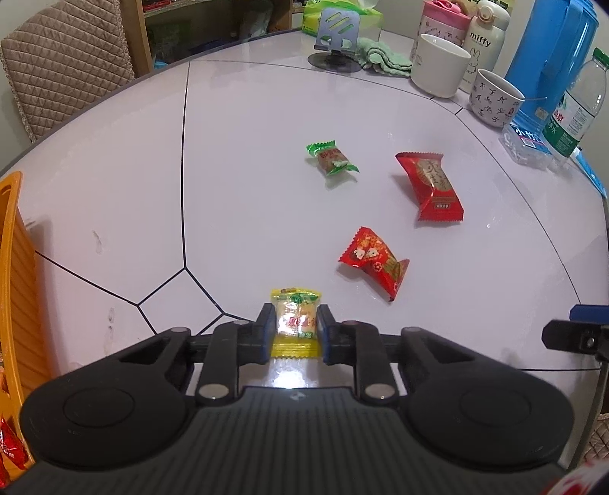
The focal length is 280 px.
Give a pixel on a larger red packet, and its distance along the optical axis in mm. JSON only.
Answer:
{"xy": [432, 185], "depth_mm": 209}

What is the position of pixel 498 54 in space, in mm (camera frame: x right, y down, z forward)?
(353, -326, 318)

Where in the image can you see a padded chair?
[65, 65]

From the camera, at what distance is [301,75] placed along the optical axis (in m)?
0.36

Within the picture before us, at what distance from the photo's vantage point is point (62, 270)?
177mm

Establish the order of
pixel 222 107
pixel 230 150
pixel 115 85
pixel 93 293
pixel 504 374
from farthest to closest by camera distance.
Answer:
pixel 115 85, pixel 222 107, pixel 230 150, pixel 93 293, pixel 504 374

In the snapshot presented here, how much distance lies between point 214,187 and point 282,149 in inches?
3.02

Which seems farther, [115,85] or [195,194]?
[115,85]

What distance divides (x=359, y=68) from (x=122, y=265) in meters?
0.43

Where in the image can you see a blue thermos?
[548,57]

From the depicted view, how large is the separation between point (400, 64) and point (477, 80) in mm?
129

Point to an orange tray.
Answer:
(13, 244)

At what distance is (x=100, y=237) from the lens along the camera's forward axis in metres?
0.20

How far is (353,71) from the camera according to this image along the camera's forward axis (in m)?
0.38

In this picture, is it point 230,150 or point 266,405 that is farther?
point 230,150

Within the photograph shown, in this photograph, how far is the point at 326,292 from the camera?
0.614 ft

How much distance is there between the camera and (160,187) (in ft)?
0.75

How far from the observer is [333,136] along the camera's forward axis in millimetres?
280

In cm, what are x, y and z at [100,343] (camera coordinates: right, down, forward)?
(-13.6, 7.1, 15.3)

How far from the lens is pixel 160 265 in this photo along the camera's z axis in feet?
0.62

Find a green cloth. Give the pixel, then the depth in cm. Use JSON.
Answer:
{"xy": [385, 57], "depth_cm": 36.3}

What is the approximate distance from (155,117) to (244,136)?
12.6cm

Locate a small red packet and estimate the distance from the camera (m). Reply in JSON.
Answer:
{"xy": [375, 263], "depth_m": 0.179}
